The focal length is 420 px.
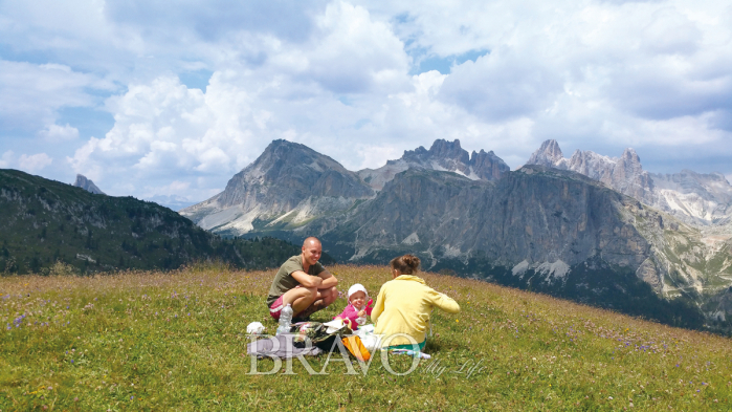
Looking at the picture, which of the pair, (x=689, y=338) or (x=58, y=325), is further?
(x=689, y=338)

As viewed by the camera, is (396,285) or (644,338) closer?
(396,285)

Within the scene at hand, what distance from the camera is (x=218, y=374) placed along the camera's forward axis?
27.4 ft

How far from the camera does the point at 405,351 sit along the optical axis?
9.80 m

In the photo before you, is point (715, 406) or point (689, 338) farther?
point (689, 338)

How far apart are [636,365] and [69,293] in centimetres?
1630

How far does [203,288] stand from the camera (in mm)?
14195

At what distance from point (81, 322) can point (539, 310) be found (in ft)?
51.0

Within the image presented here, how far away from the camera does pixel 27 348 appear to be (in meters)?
8.27

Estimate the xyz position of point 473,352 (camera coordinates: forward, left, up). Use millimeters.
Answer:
(10891, -2827, -3843)

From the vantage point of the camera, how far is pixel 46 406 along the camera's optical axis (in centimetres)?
657

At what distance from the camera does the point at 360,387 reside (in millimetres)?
8492

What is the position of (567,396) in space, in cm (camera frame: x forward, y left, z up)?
(912, -441, -418)

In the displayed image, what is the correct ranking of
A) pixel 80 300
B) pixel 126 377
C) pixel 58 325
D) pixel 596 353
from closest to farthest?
pixel 126 377, pixel 58 325, pixel 80 300, pixel 596 353

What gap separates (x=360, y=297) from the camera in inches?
442

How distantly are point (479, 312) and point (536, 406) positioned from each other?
6816 millimetres

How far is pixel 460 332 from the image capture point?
42.5 ft

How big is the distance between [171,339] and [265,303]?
3839 millimetres

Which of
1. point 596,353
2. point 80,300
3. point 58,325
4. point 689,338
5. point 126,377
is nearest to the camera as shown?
point 126,377

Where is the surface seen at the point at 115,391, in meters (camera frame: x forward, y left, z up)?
(7.43, 4.48, -3.32)

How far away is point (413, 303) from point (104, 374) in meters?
6.39

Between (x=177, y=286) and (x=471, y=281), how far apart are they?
14370 millimetres

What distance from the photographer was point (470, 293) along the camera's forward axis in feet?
59.4
